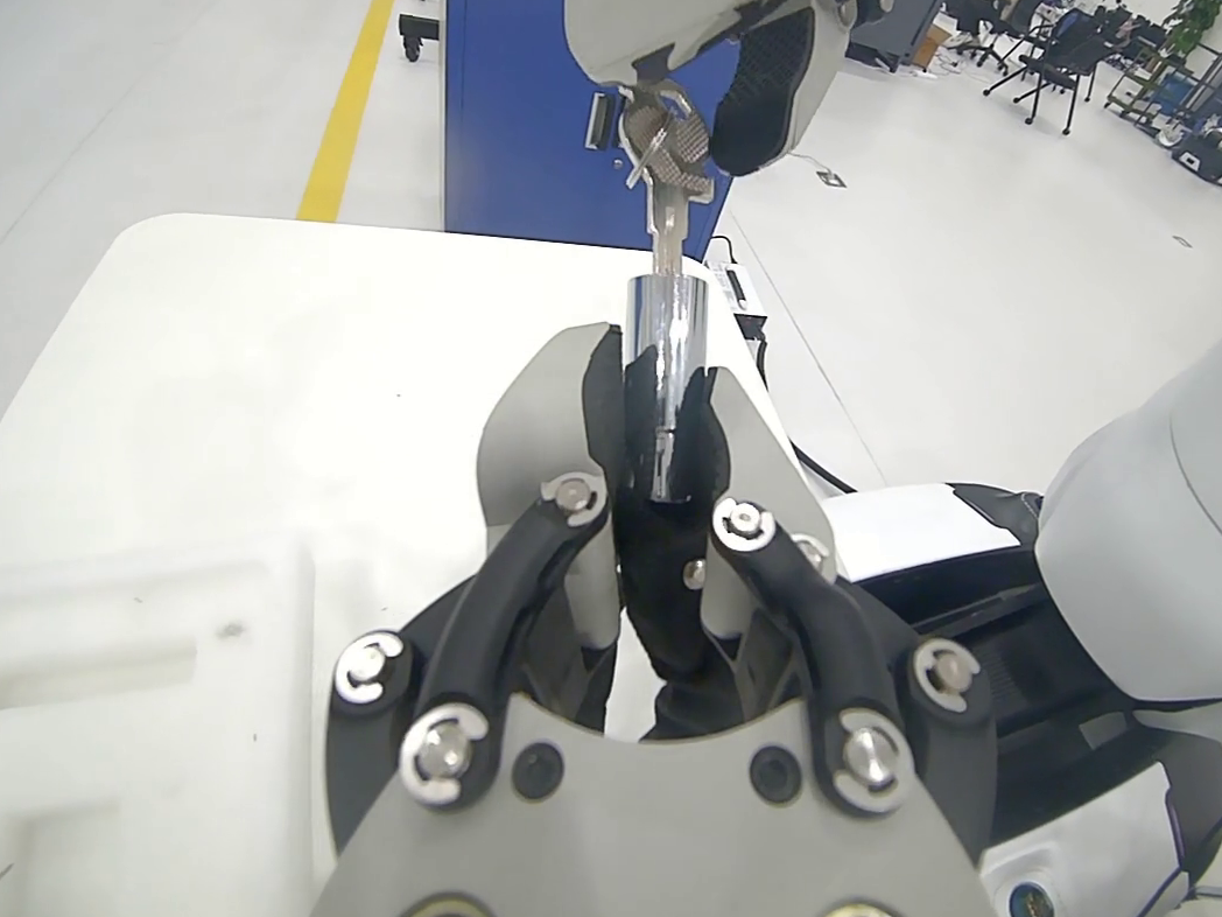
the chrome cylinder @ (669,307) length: 4.9cm
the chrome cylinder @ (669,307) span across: 1.6cm
